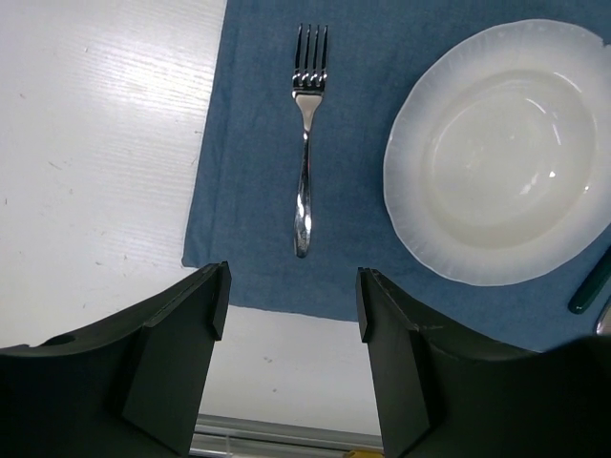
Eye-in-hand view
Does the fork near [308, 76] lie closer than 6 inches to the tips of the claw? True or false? false
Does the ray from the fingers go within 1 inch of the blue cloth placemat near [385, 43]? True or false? false
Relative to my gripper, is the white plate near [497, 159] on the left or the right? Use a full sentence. The white plate near [497, 159] is positioned to the gripper's right.
